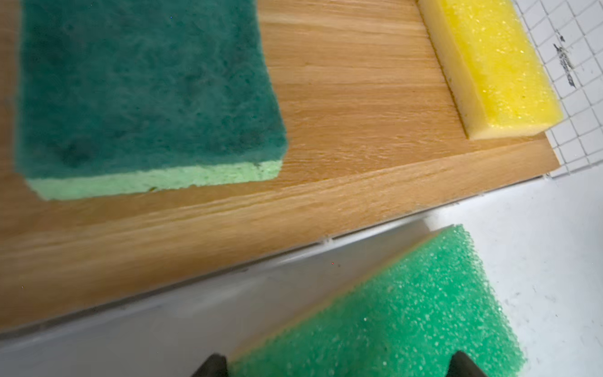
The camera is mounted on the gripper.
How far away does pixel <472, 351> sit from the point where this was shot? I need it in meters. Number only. 0.120
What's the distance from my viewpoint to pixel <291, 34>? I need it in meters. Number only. 0.150
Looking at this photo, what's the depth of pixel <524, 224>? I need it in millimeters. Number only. 187
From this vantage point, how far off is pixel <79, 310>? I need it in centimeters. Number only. 9.6
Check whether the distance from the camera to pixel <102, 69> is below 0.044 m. No
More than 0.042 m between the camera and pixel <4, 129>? Yes
